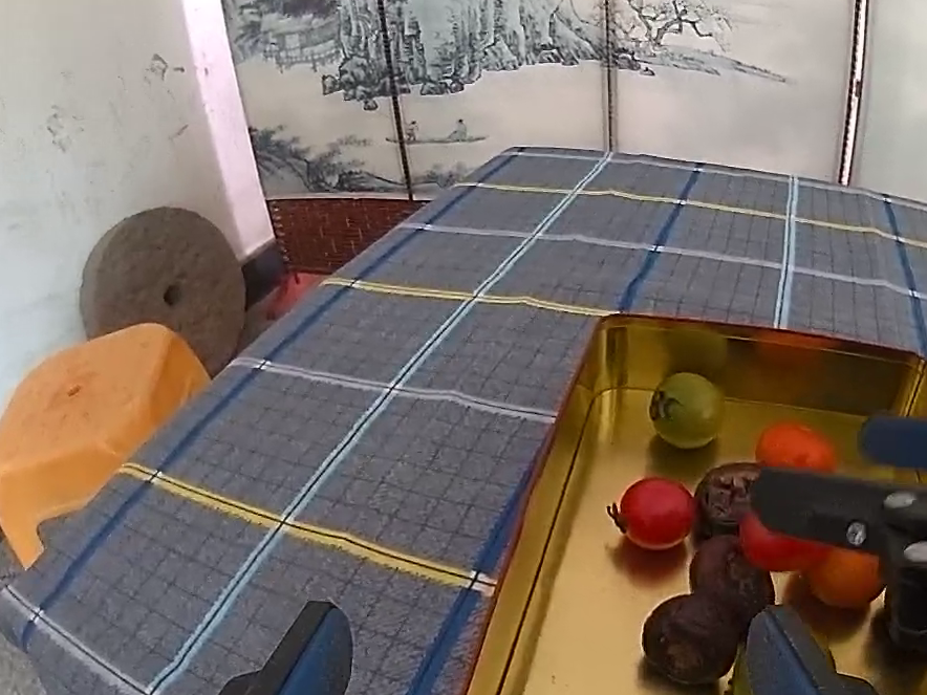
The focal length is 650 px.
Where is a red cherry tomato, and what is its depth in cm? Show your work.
Pixel: (656, 512)
Edges: (630, 486), (684, 540)
Span in the image = √((684 - 630)² + (540 - 486)²) = 76 px
Real span ≈ 3.1 cm
Depth = focal length × real span / span in the image = 650 × 3.1 / 76 = 26.5 cm
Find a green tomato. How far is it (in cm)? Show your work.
Pixel: (686, 407)
Edges: (686, 372), (686, 448)
Span in the image = 448 - 372 = 76 px
Real span ≈ 3.6 cm
Depth = focal length × real span / span in the image = 650 × 3.6 / 76 = 30.8 cm
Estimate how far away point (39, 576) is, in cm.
26.7
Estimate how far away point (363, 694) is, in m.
0.225
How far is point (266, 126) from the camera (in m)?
1.424
